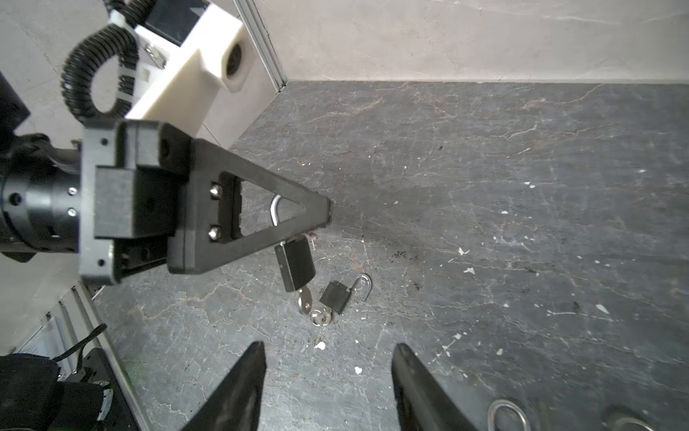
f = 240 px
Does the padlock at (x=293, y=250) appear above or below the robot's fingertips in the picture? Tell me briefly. In the picture, the padlock at (x=293, y=250) is above the robot's fingertips.
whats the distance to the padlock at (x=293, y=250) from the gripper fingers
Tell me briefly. Something like 65 mm.
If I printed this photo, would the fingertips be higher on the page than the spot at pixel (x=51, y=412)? Yes.
